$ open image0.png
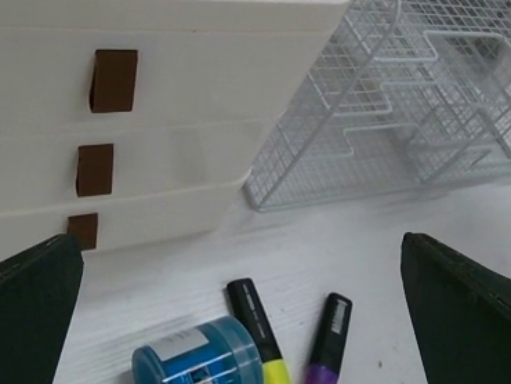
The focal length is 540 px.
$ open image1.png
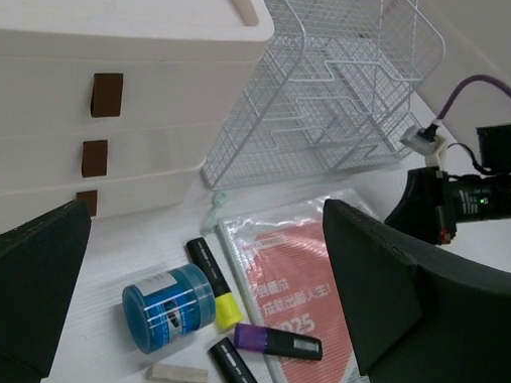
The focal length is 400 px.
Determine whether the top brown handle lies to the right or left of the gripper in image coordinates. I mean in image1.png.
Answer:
Left.
